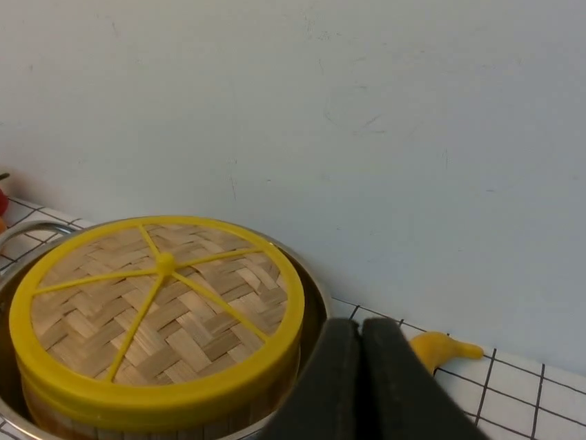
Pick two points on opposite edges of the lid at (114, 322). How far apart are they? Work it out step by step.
Actual size: about 21.3 cm
Edges: (10, 326), (301, 317)
Size in the image = sqrt((301 - 10)^2 + (326 - 317)^2) = 291 px
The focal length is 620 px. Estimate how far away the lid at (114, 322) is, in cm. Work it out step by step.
Distance from the camera = focal length * actual size / size in the image = 620 * 21.3 / 291 = 45.4 cm
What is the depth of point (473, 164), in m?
0.559
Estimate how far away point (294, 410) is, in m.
0.083
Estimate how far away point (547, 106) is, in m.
0.517
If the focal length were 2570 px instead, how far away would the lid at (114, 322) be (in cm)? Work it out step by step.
Distance from the camera = focal length * actual size / size in the image = 2570 * 21.3 / 291 = 188.1 cm
